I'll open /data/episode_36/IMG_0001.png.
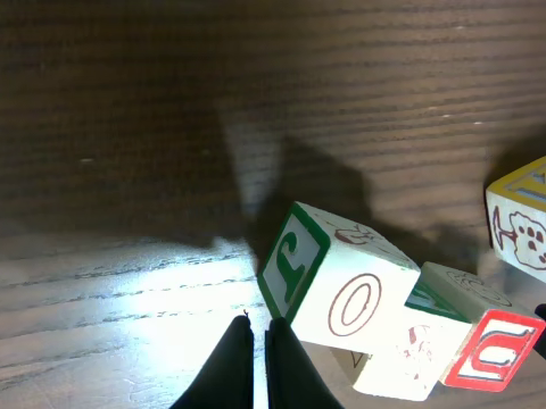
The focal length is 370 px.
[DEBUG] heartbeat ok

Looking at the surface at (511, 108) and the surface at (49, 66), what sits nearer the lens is the surface at (49, 66).
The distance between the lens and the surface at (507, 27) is 11.8 centimeters.
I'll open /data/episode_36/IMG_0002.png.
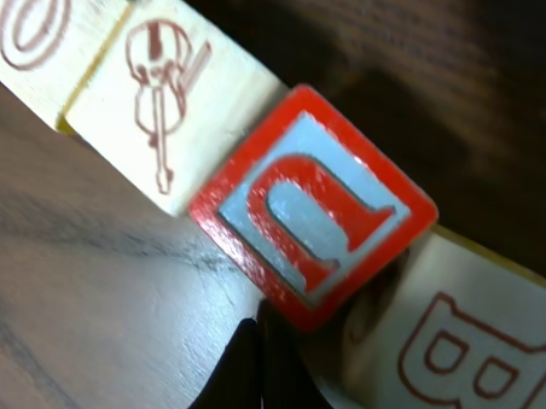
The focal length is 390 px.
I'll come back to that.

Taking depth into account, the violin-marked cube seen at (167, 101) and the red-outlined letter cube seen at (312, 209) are 3.1 centimeters apart.
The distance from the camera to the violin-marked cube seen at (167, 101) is 6.6 centimeters.
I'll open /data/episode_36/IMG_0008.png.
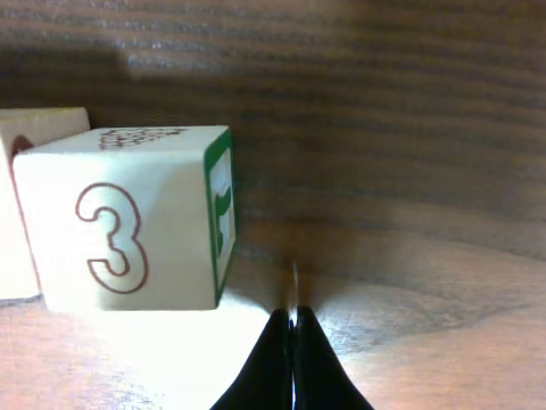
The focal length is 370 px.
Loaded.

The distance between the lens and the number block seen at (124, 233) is 6.1 centimeters.
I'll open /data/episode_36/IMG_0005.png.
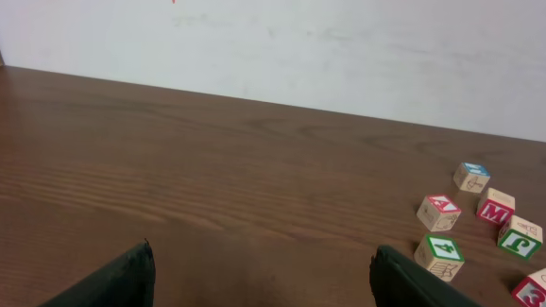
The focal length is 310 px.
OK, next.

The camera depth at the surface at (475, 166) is 44.0 centimeters.
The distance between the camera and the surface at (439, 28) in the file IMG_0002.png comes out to 8.3 centimeters.
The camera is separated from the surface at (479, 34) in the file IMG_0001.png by 11.5 centimeters.
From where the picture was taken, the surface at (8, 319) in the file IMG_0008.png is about 10.3 centimeters away.
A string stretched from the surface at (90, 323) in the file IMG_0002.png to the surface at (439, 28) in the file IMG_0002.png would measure 11.5 centimeters.
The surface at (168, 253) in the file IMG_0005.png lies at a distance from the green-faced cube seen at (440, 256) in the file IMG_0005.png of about 25.6 centimeters.
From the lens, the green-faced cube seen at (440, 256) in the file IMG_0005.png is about 29.1 centimeters away.
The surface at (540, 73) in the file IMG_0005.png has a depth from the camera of 55.5 centimeters.
